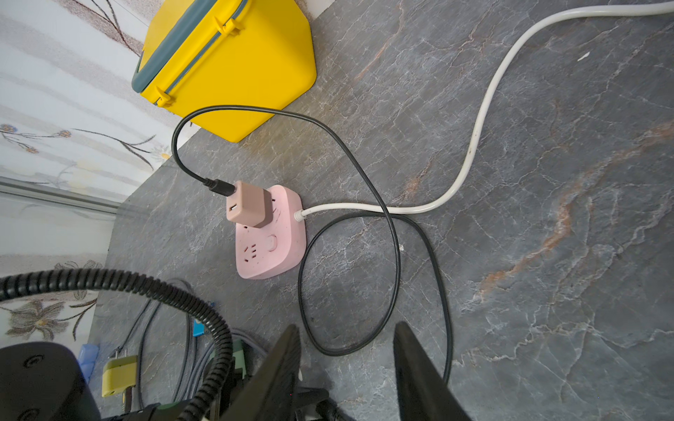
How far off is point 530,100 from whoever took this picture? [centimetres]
19.5 centimetres
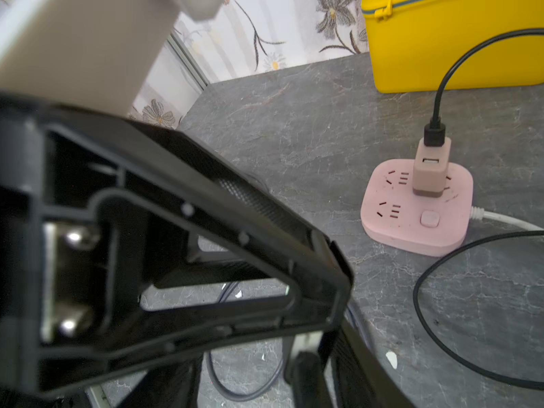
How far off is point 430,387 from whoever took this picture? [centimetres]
20.5 centimetres
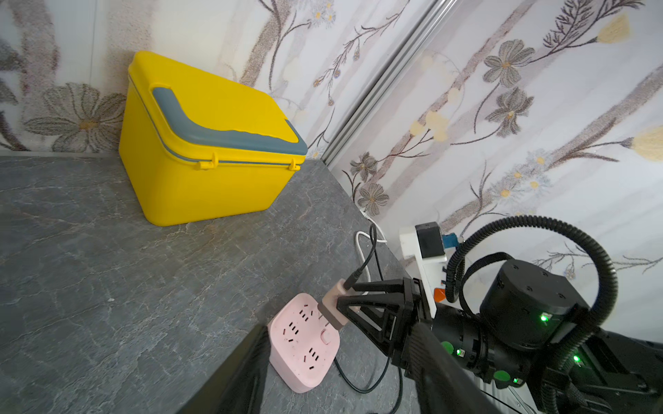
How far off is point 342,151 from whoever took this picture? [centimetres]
84.5 centimetres
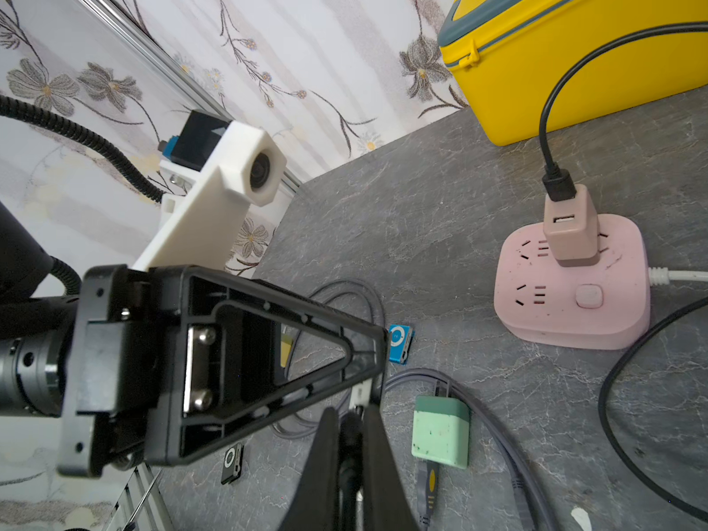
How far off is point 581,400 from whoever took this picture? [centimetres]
21.9 centimetres
